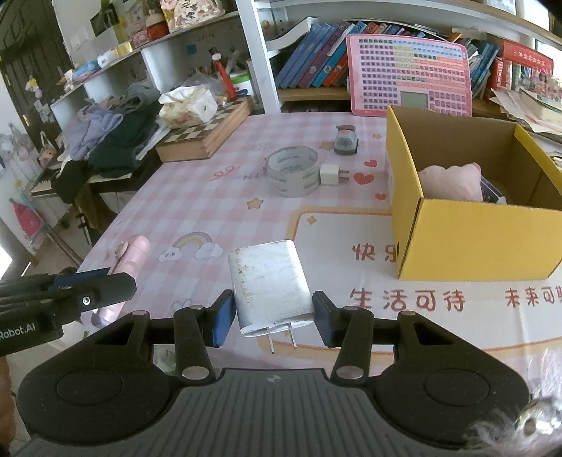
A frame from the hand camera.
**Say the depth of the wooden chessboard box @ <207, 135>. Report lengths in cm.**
52.7 cm from the camera.

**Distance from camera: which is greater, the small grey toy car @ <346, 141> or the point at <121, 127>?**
The point at <121, 127>.

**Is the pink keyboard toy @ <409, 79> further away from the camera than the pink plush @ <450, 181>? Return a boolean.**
true

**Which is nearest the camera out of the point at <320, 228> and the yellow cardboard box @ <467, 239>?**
The yellow cardboard box @ <467, 239> is closer.

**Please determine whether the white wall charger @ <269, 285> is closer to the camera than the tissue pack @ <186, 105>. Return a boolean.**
true

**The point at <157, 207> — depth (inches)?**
It's about 18.2 in away.

